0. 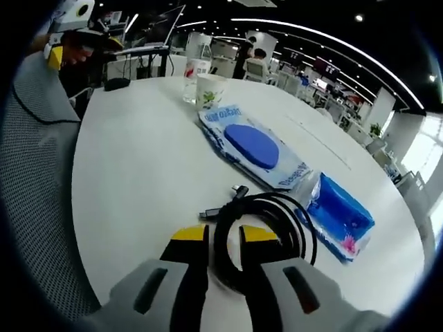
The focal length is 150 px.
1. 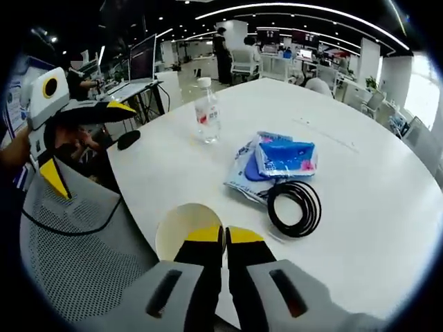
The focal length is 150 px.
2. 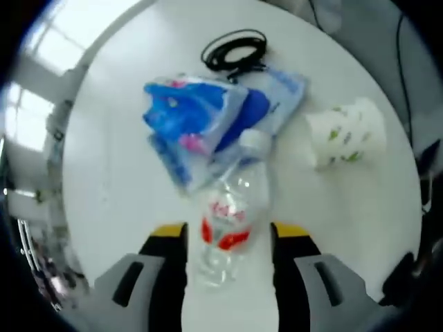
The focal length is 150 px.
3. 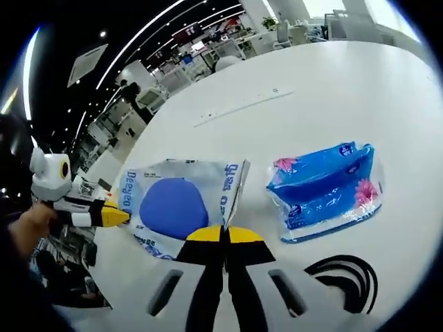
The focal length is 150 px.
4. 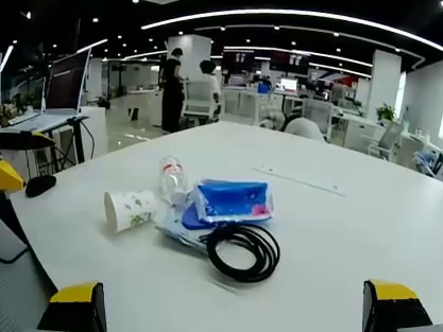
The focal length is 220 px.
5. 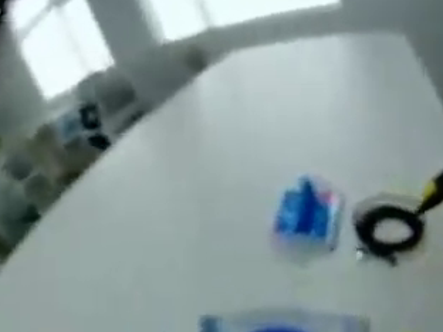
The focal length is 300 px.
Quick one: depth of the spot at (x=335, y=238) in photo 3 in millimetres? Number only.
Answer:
108
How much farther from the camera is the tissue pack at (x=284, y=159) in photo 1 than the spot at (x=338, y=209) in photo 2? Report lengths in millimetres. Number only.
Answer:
168
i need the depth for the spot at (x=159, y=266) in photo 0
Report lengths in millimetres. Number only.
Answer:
53
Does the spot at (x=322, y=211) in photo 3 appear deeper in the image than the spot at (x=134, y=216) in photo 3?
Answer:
No
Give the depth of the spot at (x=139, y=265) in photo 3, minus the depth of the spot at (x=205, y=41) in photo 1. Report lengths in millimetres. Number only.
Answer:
-3692
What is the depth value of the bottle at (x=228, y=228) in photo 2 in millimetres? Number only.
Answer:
110
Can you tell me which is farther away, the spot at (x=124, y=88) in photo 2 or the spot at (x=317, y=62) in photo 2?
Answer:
spot at (x=124, y=88) in photo 2
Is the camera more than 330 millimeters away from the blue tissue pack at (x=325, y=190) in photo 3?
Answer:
No
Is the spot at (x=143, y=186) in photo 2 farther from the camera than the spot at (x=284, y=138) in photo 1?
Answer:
No
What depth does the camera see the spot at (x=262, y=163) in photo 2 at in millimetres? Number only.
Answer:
169
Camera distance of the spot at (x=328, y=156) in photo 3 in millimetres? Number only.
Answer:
143
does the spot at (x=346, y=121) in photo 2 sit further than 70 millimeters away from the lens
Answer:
Yes
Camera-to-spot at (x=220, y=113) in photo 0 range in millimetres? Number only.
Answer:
285
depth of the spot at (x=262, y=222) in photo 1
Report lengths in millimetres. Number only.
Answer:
237
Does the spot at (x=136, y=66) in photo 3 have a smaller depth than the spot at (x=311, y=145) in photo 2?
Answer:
No
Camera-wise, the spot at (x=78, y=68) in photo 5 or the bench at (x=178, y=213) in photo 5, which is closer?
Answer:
bench at (x=178, y=213) in photo 5
